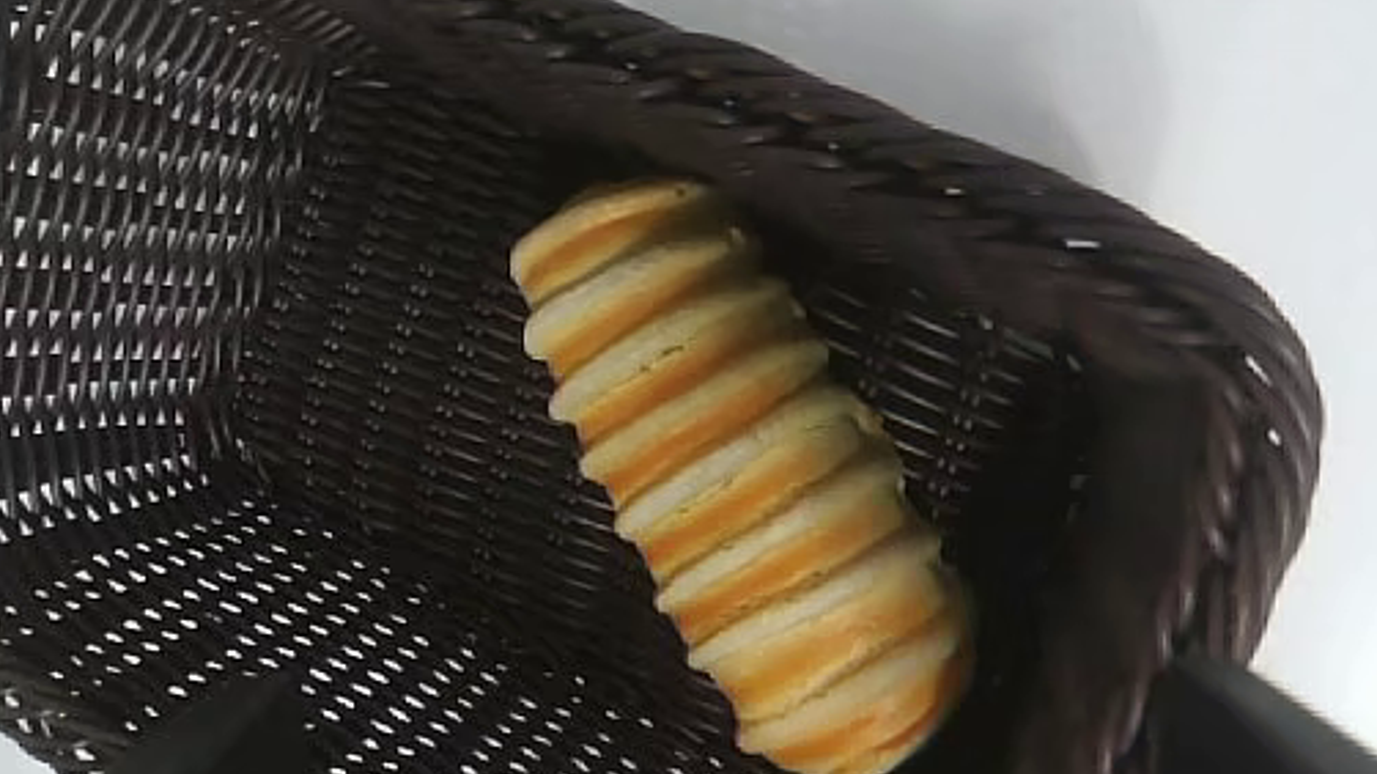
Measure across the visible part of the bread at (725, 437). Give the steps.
Actual span ≈ 14.5 cm
Opposite edges: (587, 192), (906, 759)
Apparent span = √((906 - 587)² + (759 - 192)²) = 651 px
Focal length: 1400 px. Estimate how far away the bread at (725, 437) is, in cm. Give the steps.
Depth = focal length · actual span / apparent span = 1400 · 14.5 / 651 = 31.2 cm
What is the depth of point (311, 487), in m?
0.395
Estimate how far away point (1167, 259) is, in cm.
21.5
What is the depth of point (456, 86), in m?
0.370
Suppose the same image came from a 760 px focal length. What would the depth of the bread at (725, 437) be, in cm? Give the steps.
Depth = focal length · actual span / apparent span = 760 · 14.5 / 651 = 16.9 cm
